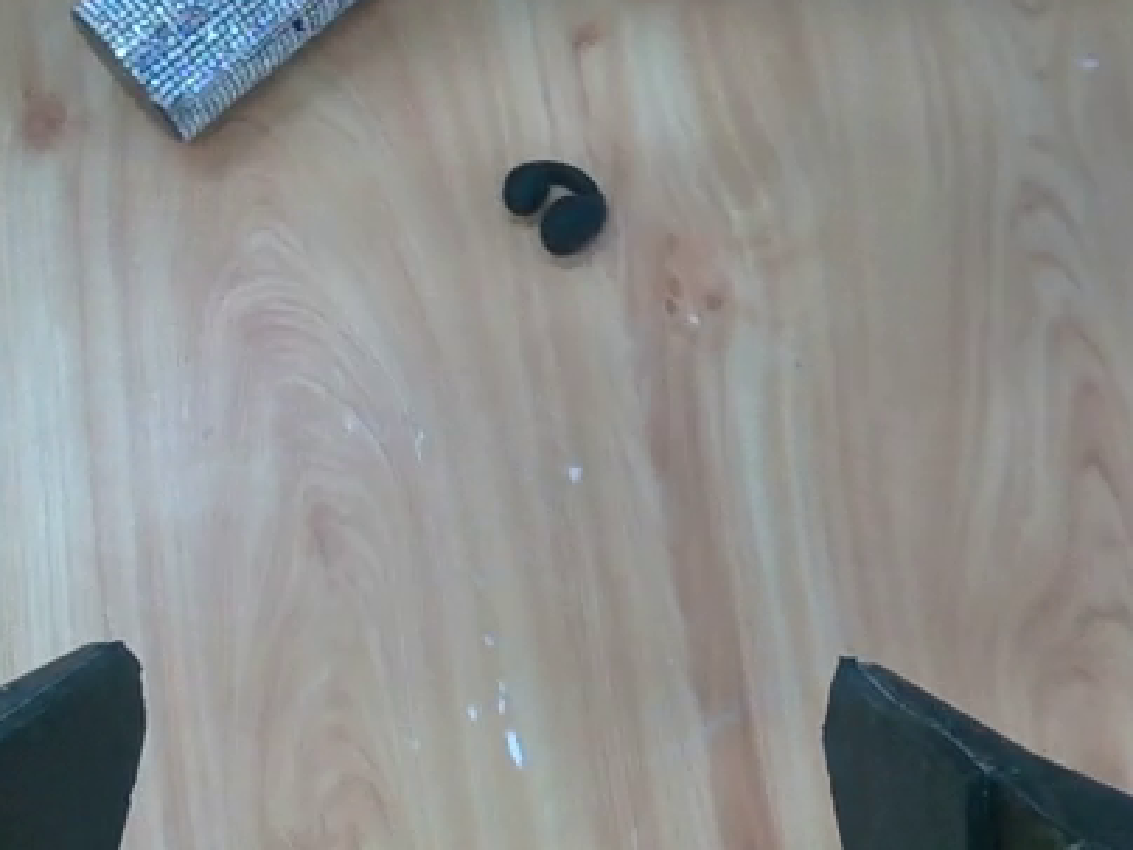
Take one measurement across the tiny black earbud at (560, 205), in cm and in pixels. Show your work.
Physical size ≈ 2.6 cm
Edge pixels: (523, 165), (594, 241)
Size in the image = √((594 - 523)² + (241 - 165)²) = 104 px
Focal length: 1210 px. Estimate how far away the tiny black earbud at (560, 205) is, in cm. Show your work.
Distance from the camera = focal length · physical size / size in the image = 1210 · 2.6 / 104 = 30.2 cm
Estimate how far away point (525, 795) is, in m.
0.298
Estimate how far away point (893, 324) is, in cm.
31.7
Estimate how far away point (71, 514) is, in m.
0.295
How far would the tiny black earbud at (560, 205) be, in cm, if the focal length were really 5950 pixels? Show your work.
Distance from the camera = focal length · physical size / size in the image = 5950 · 2.6 / 104 = 148.8 cm
